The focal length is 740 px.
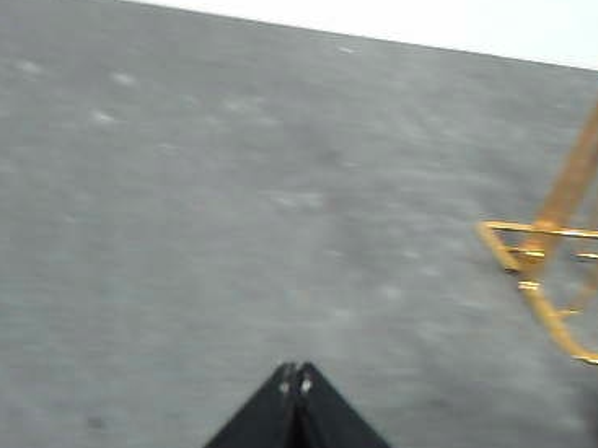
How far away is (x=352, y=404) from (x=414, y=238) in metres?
0.155

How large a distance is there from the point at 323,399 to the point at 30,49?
1.637ft

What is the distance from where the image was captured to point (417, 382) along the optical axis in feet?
1.099

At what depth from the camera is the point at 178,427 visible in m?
0.281

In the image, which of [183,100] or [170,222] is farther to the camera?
[183,100]

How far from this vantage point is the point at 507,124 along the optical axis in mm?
646

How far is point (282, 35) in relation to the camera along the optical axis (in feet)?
2.323

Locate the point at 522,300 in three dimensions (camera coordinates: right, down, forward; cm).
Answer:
(12.5, 4.3, 41.3)

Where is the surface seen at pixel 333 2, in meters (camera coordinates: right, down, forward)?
(0.035, -0.224, 0.753)

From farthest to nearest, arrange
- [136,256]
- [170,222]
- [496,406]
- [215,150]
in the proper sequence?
1. [215,150]
2. [170,222]
3. [136,256]
4. [496,406]

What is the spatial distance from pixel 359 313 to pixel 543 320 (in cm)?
10.8

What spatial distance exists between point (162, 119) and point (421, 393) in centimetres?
26.6

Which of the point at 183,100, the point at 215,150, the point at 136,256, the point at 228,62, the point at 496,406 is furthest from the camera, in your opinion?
the point at 228,62

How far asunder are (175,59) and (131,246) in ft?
0.874

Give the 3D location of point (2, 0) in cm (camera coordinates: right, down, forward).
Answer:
(-24.4, -18.4, 61.4)

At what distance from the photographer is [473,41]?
0.814 m

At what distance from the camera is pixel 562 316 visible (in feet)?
1.336

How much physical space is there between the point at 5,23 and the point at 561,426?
0.486m

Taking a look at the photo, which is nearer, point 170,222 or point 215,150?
point 170,222

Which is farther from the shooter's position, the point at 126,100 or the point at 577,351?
the point at 126,100

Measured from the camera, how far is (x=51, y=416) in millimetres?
271

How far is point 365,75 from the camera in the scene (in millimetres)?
668

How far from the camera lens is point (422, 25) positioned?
2.589 ft
